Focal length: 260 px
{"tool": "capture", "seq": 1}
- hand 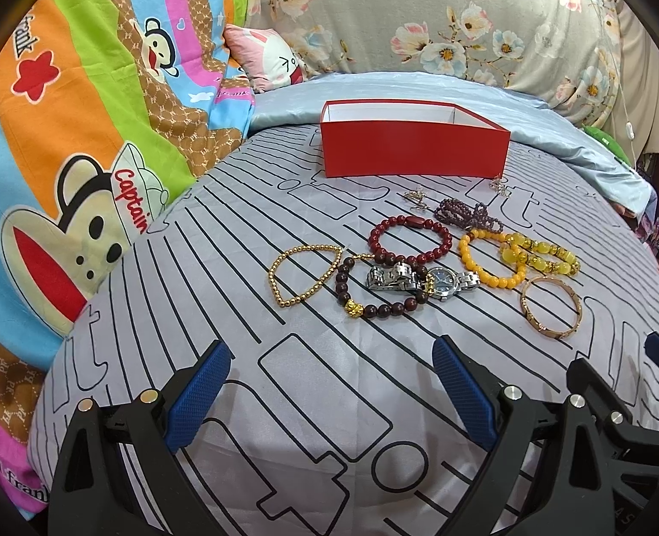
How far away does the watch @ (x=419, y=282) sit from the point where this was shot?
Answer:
16.0 cm.
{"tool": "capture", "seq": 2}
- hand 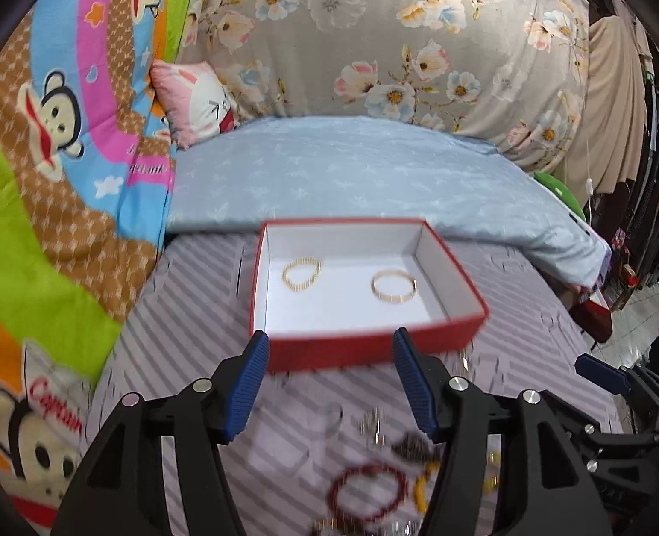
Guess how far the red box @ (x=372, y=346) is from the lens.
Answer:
22.0 cm.
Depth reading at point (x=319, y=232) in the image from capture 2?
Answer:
35.1 cm.
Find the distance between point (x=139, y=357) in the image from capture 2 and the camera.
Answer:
22.3 cm.
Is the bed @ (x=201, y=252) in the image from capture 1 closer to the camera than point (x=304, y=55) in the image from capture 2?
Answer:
Yes.
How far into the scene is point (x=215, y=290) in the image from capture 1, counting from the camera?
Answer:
17.8 cm.
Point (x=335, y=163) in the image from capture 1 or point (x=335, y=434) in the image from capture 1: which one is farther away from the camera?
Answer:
Point (x=335, y=163) in the image from capture 1.
